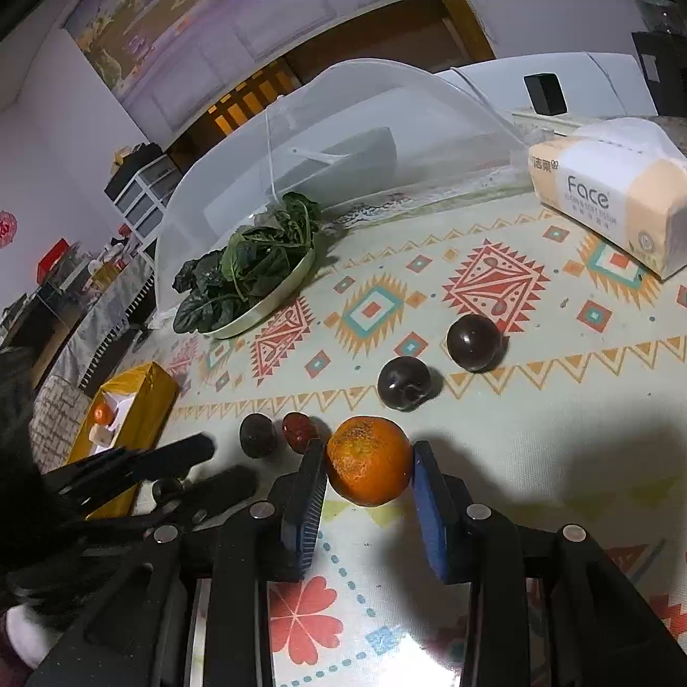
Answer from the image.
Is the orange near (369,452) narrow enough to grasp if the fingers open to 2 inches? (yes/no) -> Yes
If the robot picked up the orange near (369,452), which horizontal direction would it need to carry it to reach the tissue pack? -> Right
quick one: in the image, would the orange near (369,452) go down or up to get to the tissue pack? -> Up
